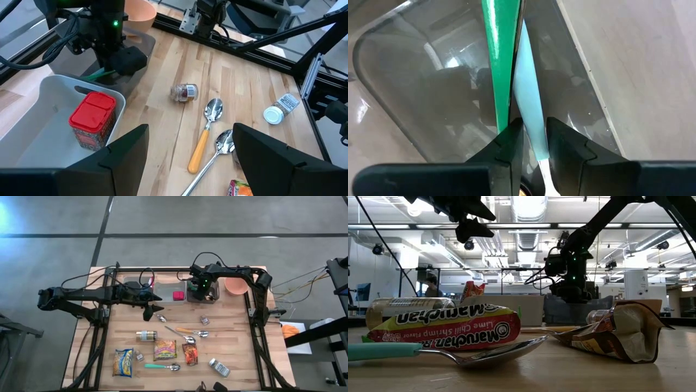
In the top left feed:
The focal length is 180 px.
gripper to the orange-handled spoon located at (204,133): go left or go right?
Answer:
right
gripper to the red container located at (93,118): go left or go right?
Answer:
left
How far must you still advance to be level with the orange-handled spoon located at (204,133)? (in millimeters) Just the number.
Answer:
232
How much more forward travel do the fingers need to be level with the red container located at (93,118)? (in millimeters) Just the number.
Answer:
131
In the gripper frame, what's the up/down move from the current aim to the orange-handled spoon located at (204,133)? (in millimeters) Just the number. Positive means down.
Answer:
+142
